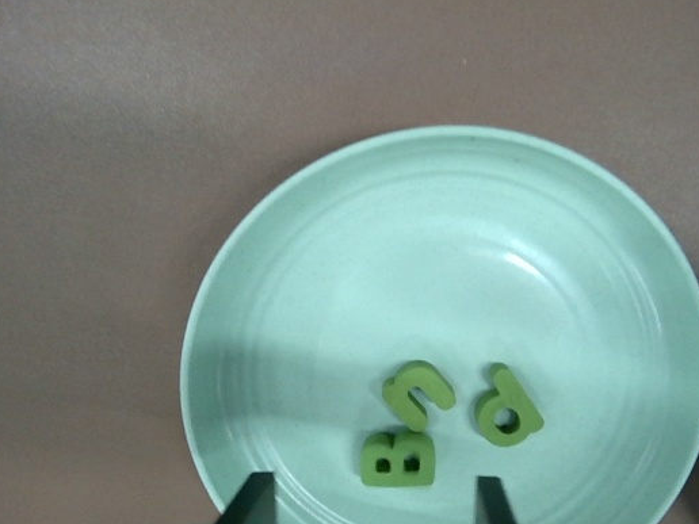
Q: Someone sharing the camera's viewpoint is told to glance toward the plate located at (465, 249). With 12 o'clock straight ahead, should they glance nearer 9 o'clock or 3 o'clock?
A: 3 o'clock
Q: The green letter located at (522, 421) sits toward which compass direction, west or east, if this photo was taken with the camera level and looking south?
A: west
Q: Would a small move of the gripper to the camera's right take it farther from the green letter?
A: no
Q: Placing a thin print of this photo face up on a lightbox and looking down, which side would the plate located at (465, 249) appear on: left or right?
A: right
